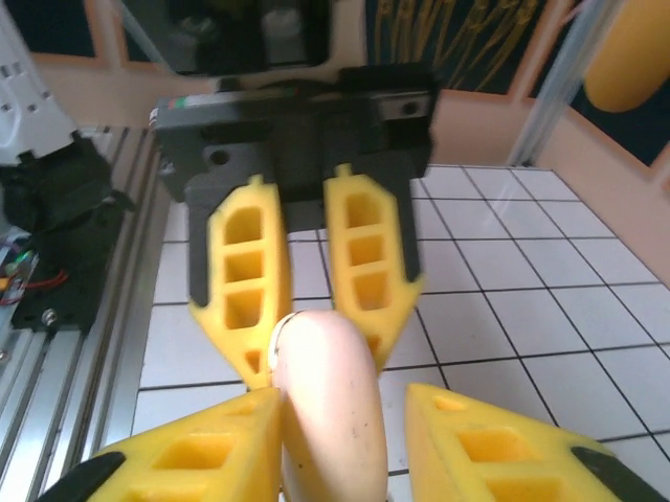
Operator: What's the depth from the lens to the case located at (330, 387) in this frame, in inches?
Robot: approx. 3.4in
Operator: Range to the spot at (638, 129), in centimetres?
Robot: approx. 64.1cm
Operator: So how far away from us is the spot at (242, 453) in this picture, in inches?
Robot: approx. 2.5in
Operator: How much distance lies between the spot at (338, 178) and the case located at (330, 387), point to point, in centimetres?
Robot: approx. 6.2cm
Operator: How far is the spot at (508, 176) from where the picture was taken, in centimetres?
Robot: approx. 77.1cm
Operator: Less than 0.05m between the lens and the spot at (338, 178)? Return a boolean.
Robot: false
